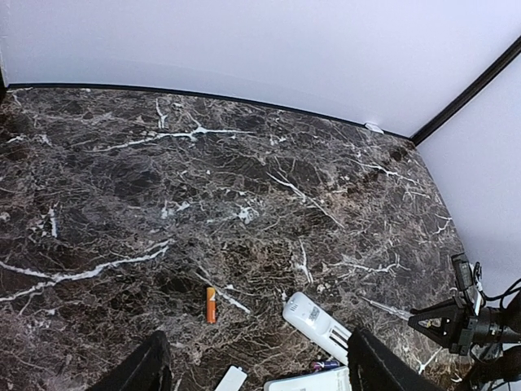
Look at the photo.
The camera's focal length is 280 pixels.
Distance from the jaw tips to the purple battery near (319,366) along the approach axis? 0.140 m.
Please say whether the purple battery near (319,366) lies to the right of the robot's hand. Yes.
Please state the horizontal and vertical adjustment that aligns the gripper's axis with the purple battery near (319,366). 0.086 m to the right / 0.252 m down.
